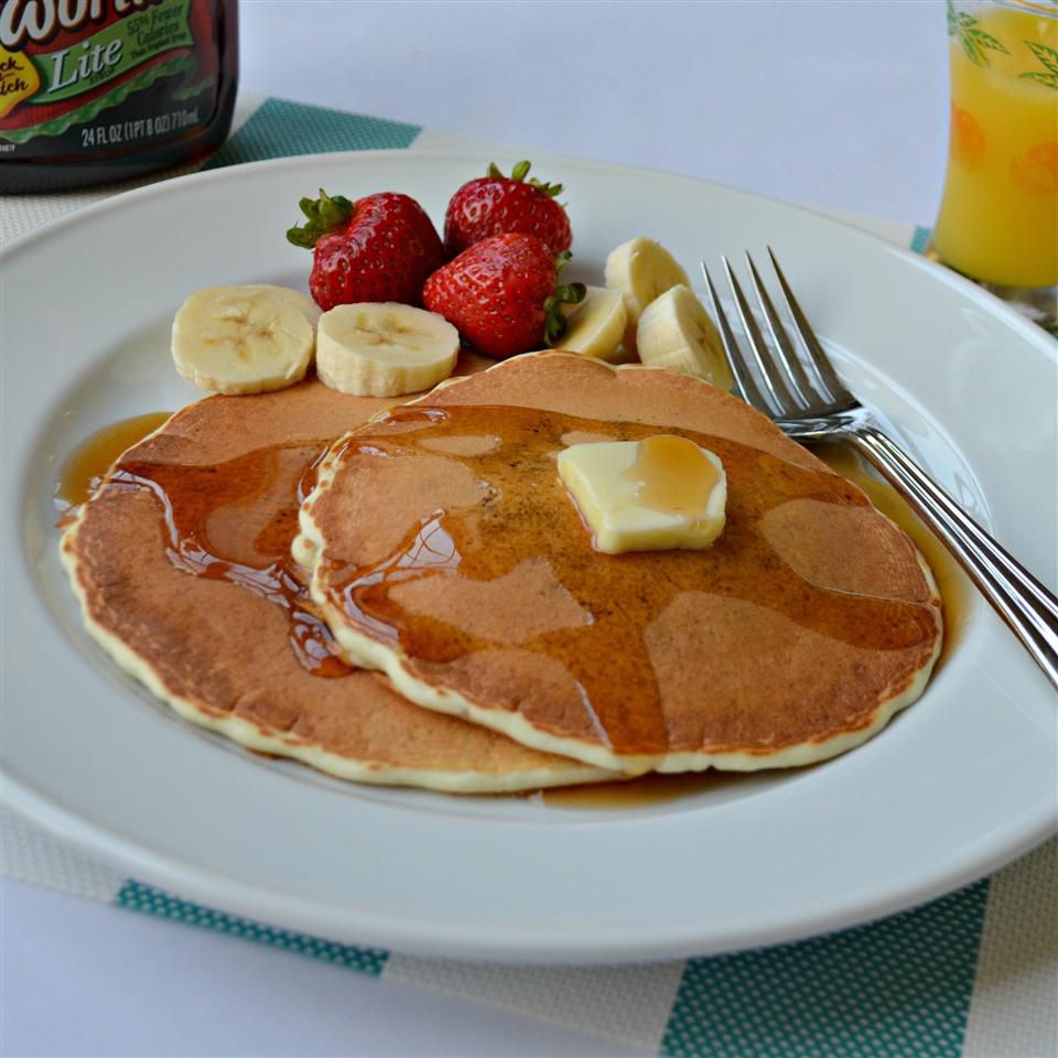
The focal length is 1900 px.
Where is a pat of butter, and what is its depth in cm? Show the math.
Position in the image: (647, 492)
Opposite edges: (559, 476), (724, 505)
Apparent size = sqrt((724 - 559)**2 + (505 - 476)**2) = 168 px
Physical size ~ 3.1 cm
Distance = focal length * physical size / apparent size = 1900 * 3.1 / 168 = 35.1 cm
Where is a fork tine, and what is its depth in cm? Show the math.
Position in the image: (811, 342)
Opposite edges: (768, 247), (843, 402)
Apparent size = sqrt((843 - 768)**2 + (402 - 247)**2) = 172 px
Physical size ~ 3.9 cm
Distance = focal length * physical size / apparent size = 1900 * 3.9 / 172 = 43.1 cm
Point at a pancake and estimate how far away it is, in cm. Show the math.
Position in the image: (616, 626)
Opposite edges: (303, 507), (938, 652)
Apparent size = sqrt((938 - 303)**2 + (652 - 507)**2) = 651 px
Physical size ~ 11.9 cm
Distance = focal length * physical size / apparent size = 1900 * 11.9 / 651 = 34.7 cm
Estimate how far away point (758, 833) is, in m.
0.311
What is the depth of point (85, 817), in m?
0.297
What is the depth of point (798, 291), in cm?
45.7
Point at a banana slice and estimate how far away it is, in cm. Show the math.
Position in the image: (384, 348)
Opposite edges: (316, 348), (459, 348)
Apparent size = 459 - 316 = 143 px
Physical size ~ 3.0 cm
Distance = focal length * physical size / apparent size = 1900 * 3.0 / 143 = 39.9 cm
